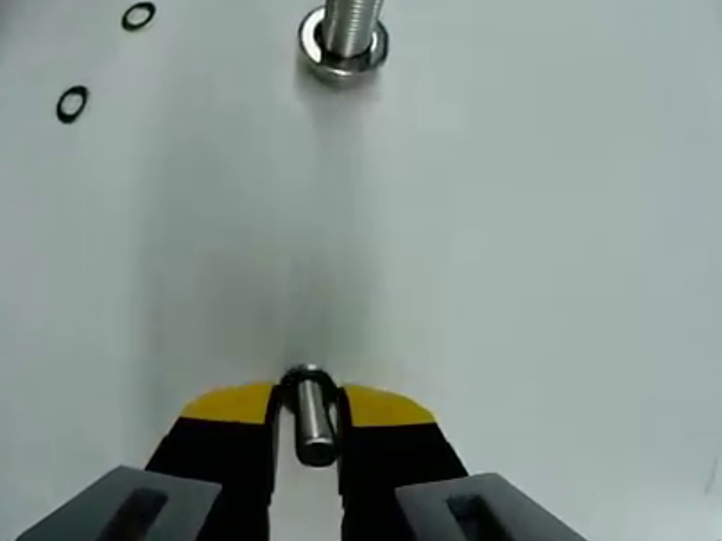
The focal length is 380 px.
3D distance between the surface at <94, 104> and the surface at <468, 219> (centimeters): 17.0
the surface at <563, 147> camera depth (centimeters): 16.3
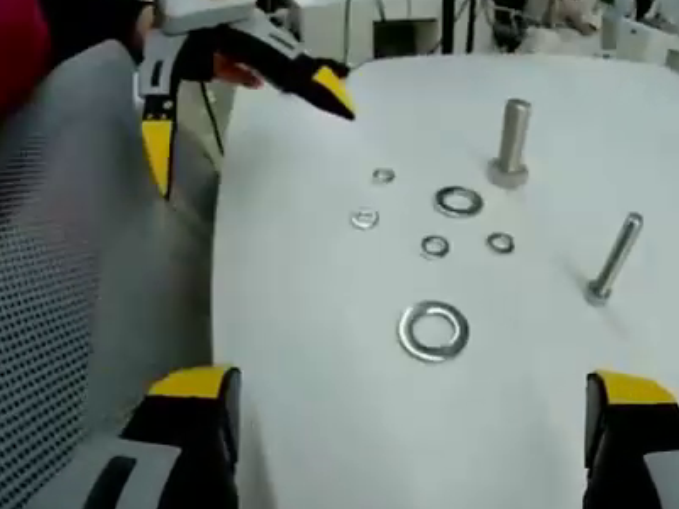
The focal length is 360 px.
3D distance between the surface at <600, 399> and the surface at <520, 447> (centimeters): 6.7
the surface at <520, 447> camera depth (centimeters): 12.7
